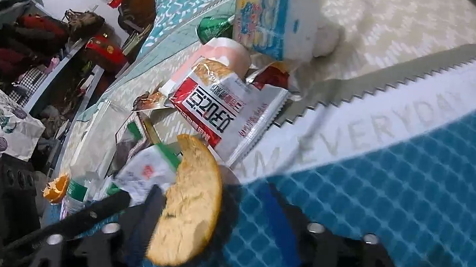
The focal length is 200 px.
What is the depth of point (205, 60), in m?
0.164
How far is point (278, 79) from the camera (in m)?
0.145
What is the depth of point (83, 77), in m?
1.580
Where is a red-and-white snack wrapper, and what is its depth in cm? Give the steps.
Position in the image: (231, 112)
Edge pixels: (188, 73), (263, 132)
Size in pixels = √((263 − 188)² + (132 − 73)²) = 95 px
True size ≈ 7.8 cm
Distance = focal length × true size ÷ size in pixels = 200 × 7.8 ÷ 95 = 16.4 cm
